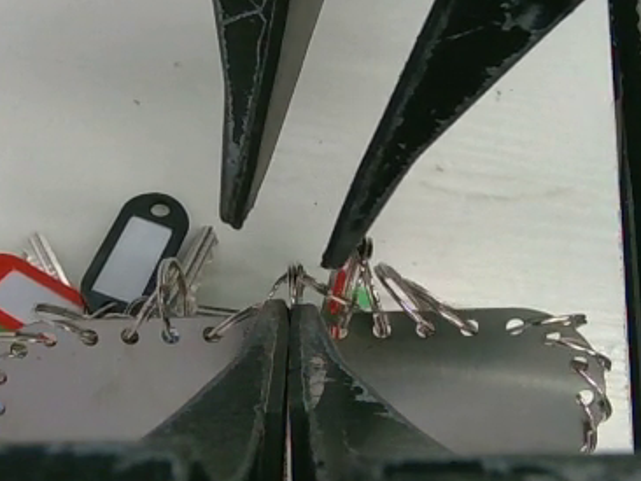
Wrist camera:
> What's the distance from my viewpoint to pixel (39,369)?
I'd estimate 16.5 cm.
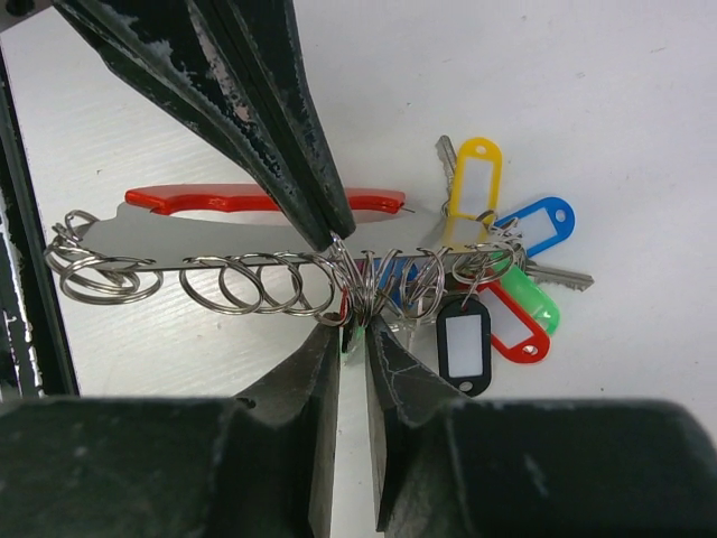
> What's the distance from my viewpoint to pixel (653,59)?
I'd estimate 22.5 cm.
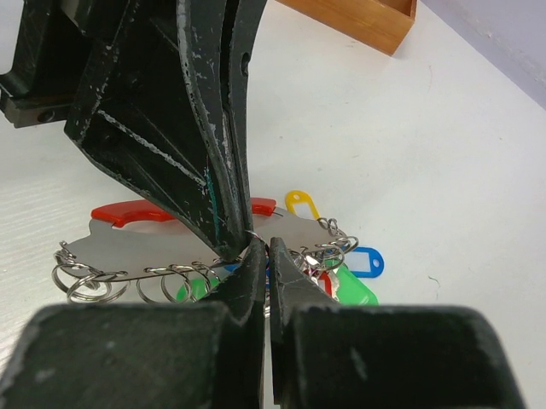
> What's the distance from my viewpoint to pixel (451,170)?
I'd estimate 33.2 cm.
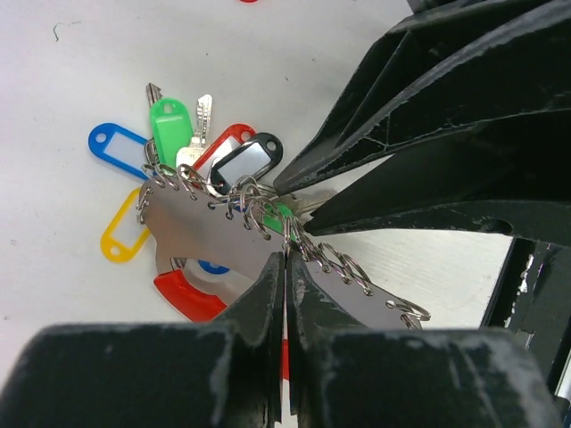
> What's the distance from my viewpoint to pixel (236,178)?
I'd estimate 20.1 cm.
